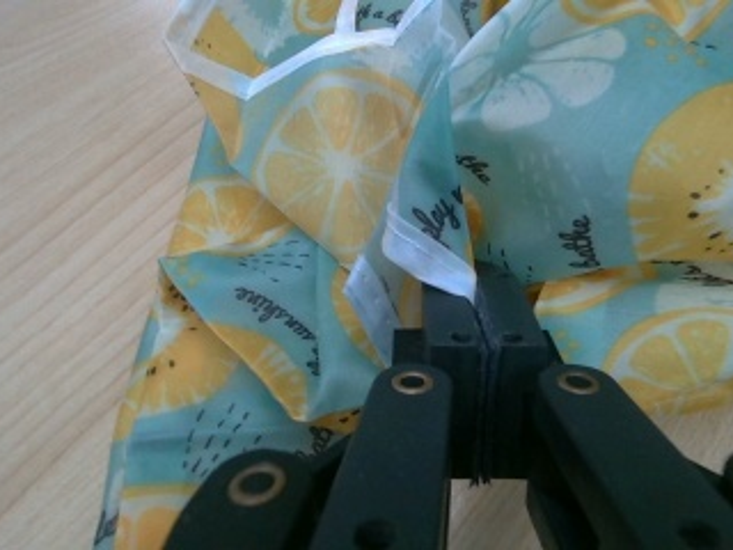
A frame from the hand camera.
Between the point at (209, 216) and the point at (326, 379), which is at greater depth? The point at (209, 216).
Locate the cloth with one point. (431, 244)
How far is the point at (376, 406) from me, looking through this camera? Roughly 0.067 m.
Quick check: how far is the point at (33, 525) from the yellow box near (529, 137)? No yellow box in view.
